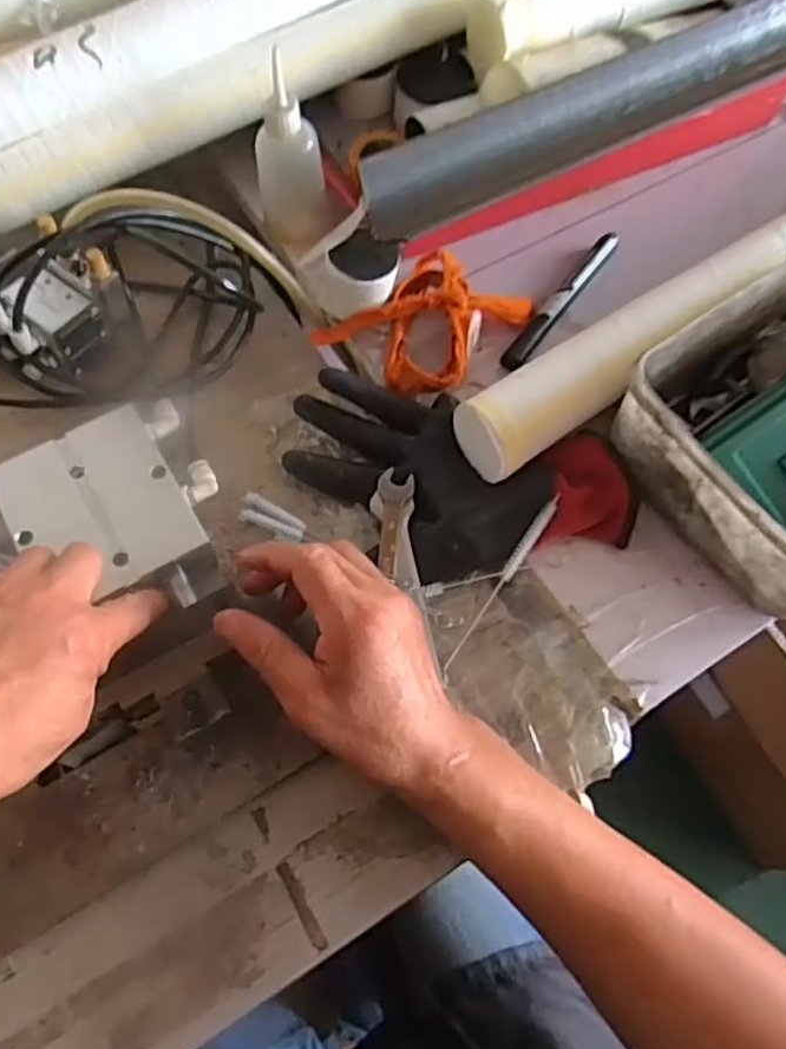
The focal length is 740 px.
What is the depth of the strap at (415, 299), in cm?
50.4
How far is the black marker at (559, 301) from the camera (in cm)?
51.4
